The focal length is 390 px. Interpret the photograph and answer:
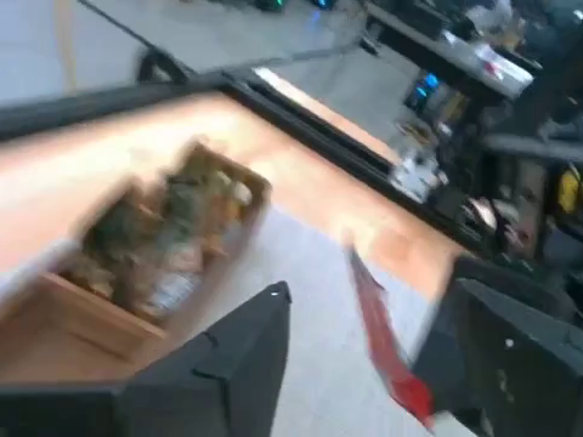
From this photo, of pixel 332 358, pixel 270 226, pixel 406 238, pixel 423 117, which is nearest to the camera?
pixel 332 358

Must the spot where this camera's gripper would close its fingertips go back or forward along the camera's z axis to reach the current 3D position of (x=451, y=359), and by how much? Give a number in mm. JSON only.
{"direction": "forward", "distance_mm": 51}

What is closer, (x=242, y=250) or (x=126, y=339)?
(x=126, y=339)

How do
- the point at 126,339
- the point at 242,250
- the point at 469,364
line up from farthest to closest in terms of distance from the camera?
the point at 242,250 → the point at 126,339 → the point at 469,364

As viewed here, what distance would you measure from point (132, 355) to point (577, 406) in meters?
0.22

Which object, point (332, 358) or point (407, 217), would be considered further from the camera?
point (407, 217)

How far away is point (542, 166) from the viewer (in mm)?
160

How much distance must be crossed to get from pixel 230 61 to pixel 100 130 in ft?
9.11

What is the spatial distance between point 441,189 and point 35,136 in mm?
462

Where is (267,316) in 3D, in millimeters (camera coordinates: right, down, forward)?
(-5, 20, 82)

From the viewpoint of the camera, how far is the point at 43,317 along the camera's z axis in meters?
0.24

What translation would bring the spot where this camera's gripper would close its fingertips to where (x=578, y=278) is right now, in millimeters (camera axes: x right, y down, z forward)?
(113, 8, 63)

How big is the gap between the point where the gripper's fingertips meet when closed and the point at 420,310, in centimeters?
30.6

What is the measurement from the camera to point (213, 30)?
332.2cm

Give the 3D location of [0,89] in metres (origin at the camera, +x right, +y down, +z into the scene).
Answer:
(-1.186, -0.531, 1.740)

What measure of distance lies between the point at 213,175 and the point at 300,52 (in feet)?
12.61

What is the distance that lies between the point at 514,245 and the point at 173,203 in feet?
0.60

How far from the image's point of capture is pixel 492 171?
18.8cm

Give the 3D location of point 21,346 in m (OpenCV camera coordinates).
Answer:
(-0.147, 0.070, 0.229)

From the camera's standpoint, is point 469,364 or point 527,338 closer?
point 527,338

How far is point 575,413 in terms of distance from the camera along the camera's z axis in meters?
0.06

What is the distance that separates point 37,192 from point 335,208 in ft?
0.95

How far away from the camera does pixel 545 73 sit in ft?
1.32

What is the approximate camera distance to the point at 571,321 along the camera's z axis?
0.504 feet

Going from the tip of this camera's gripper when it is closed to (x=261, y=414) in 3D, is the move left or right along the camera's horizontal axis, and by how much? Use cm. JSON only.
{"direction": "left", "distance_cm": 2.7}

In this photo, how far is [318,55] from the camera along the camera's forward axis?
13.147ft

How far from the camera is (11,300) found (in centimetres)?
24.8
